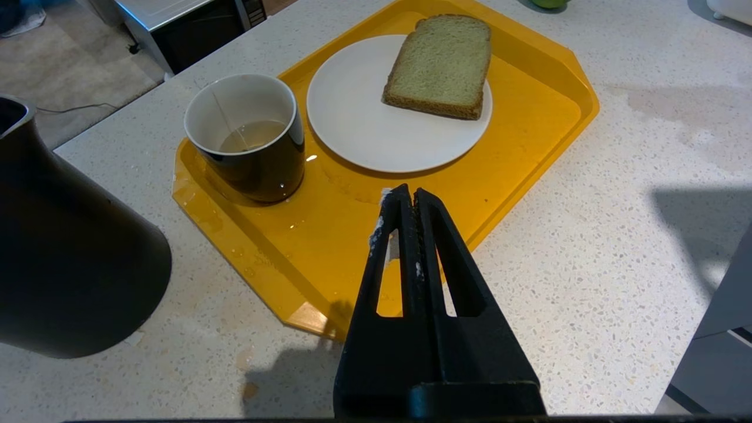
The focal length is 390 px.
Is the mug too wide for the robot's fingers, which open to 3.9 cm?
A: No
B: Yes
B
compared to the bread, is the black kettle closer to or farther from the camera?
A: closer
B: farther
A
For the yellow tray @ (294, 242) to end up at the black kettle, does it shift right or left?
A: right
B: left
B
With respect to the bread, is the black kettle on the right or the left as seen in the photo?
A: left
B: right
A
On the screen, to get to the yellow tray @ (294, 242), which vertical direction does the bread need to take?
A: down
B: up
A
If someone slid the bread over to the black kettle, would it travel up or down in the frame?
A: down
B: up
A
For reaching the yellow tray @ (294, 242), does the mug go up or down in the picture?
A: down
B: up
A
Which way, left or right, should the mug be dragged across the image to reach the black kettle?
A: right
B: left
B
